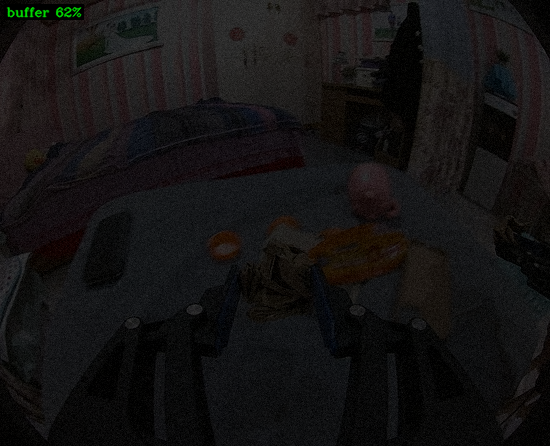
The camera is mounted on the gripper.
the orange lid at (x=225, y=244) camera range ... 0.275 metres
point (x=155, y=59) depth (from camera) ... 1.860 metres
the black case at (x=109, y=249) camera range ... 0.254 metres
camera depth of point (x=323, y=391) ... 0.133 metres
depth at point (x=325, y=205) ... 0.350 metres
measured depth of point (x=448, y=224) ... 0.299 metres
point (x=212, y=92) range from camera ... 2.348 metres
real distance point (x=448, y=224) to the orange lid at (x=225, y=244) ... 0.393 metres
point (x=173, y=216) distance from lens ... 0.334 metres
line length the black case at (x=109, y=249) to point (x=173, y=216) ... 0.126 metres
